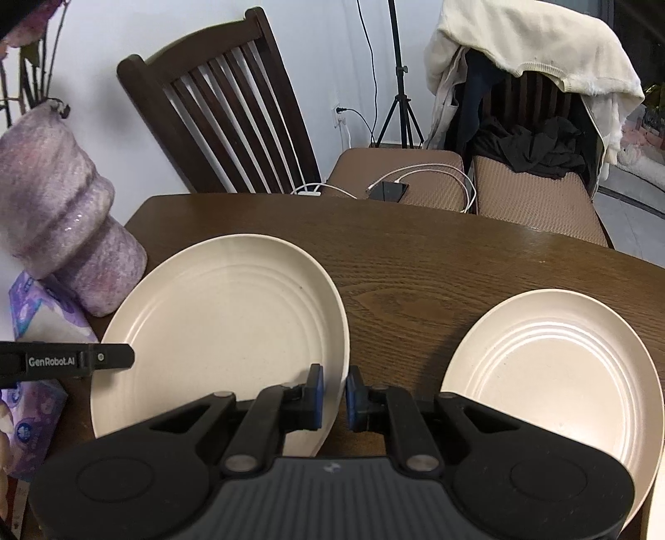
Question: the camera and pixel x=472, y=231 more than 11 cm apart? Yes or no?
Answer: Yes.

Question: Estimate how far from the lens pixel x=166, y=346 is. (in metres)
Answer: Along the camera's viewing axis, pixel x=166, y=346 is 0.188 m out.

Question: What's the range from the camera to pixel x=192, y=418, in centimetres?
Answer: From where the picture was taken, pixel x=192, y=418 is about 7.7 cm away.

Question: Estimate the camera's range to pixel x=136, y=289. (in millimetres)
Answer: Looking through the camera, pixel x=136, y=289 is about 193 mm away.

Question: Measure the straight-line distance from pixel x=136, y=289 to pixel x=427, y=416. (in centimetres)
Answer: The straight-line distance between pixel x=136, y=289 and pixel x=427, y=416 is 20.7 cm.

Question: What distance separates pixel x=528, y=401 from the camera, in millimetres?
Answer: Measured from the camera, pixel x=528, y=401 is 175 mm away.

